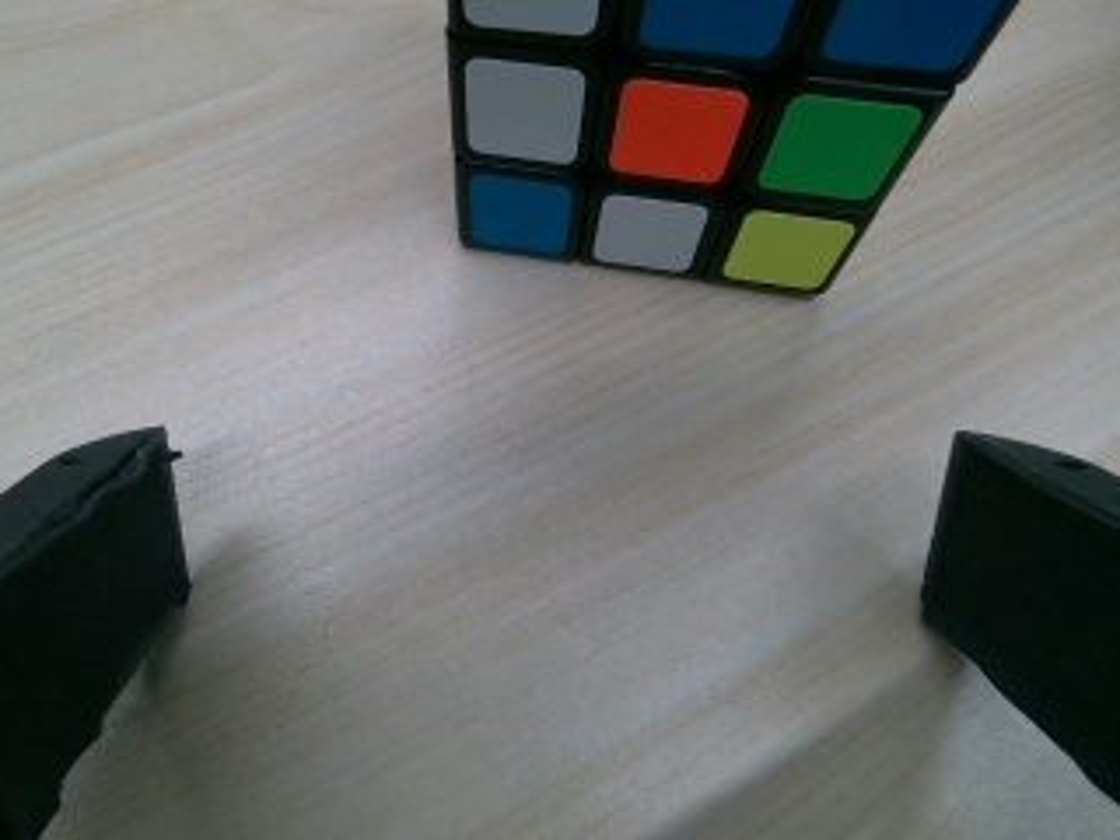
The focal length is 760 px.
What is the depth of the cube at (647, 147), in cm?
9.2
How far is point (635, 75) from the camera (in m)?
0.087
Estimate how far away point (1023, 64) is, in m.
0.139
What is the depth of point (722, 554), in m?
0.099
